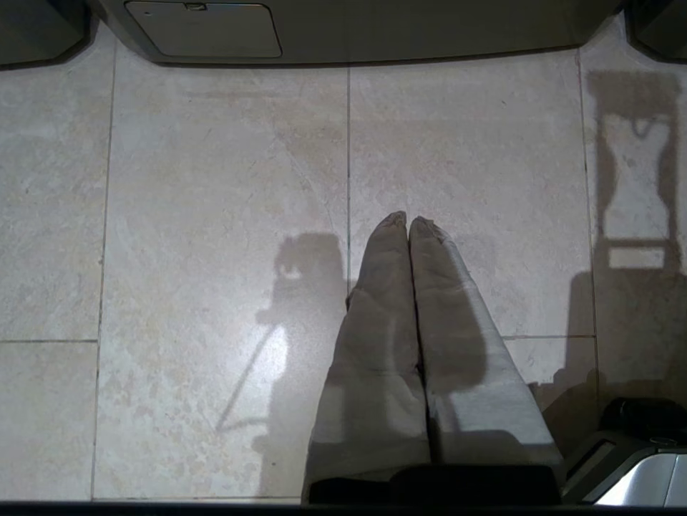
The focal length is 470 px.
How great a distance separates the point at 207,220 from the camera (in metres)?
0.653

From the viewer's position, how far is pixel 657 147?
64.2 cm

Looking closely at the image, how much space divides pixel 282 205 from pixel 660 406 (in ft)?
1.741

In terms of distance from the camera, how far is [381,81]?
66.6cm

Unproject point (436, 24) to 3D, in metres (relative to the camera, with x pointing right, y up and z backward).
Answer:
(0.114, 0.284, -0.568)

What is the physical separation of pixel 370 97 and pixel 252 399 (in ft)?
1.455

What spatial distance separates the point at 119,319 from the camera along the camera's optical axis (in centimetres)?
64.5

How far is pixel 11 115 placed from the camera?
0.676m

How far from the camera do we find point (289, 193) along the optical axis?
65.4 centimetres

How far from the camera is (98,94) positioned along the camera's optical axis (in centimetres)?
67.5

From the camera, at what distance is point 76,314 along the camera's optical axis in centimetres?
64.9

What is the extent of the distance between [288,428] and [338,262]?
229 millimetres

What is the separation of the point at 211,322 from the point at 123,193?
0.710ft

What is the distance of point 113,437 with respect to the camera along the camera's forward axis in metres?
0.632

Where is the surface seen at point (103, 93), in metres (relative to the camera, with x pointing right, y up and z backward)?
(-0.337, 0.231, -0.675)

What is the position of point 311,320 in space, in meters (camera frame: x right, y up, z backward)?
(-0.043, -0.084, -0.634)

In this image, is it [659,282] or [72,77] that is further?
[72,77]

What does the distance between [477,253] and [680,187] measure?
0.995ft

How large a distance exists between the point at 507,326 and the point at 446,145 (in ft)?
0.862

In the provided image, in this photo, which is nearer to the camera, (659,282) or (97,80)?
(659,282)
